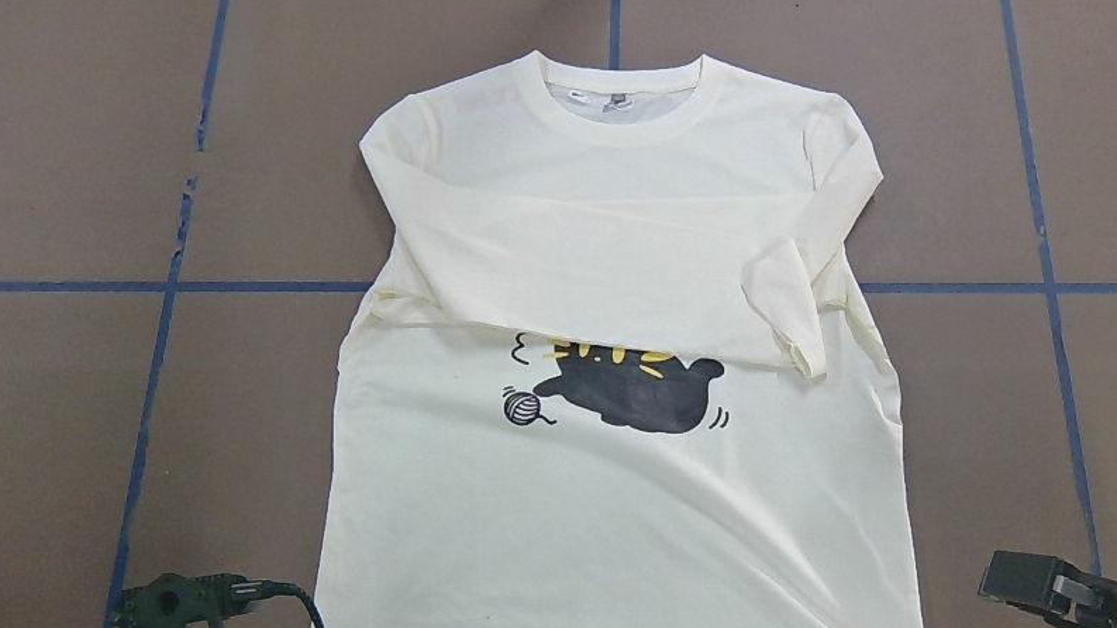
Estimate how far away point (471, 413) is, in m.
0.85
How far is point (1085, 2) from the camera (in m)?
1.02
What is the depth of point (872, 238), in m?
0.92
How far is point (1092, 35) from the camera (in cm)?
100.4
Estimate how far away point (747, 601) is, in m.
0.79
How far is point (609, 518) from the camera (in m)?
0.82
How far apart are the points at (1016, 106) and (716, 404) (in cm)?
44.4
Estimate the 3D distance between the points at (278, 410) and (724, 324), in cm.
39.6
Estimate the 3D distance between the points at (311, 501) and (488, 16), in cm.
52.8
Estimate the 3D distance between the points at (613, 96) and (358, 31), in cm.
26.9
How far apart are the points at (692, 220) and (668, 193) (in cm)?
3.5
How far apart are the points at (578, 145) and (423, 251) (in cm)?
18.7
